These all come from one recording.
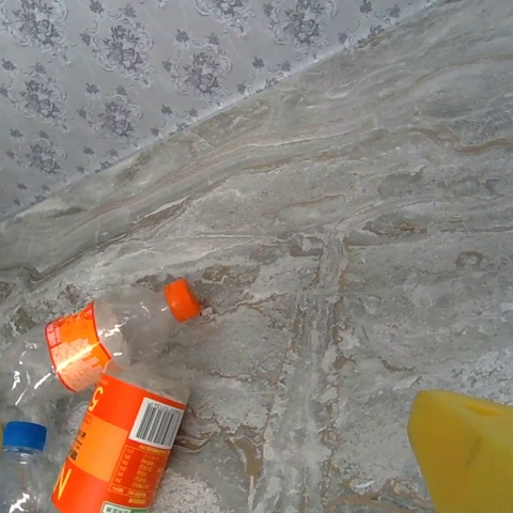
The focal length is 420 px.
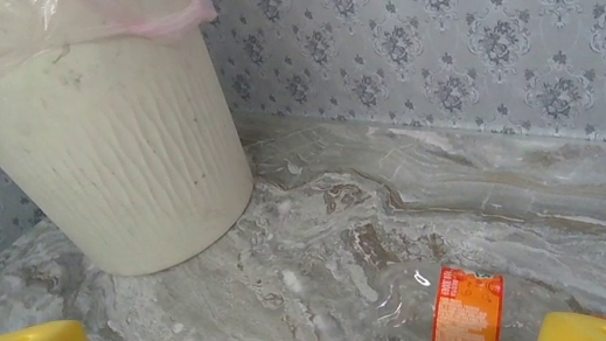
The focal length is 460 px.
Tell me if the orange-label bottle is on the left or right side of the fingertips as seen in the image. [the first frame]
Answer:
Left
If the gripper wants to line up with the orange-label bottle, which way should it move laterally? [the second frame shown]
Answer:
Right
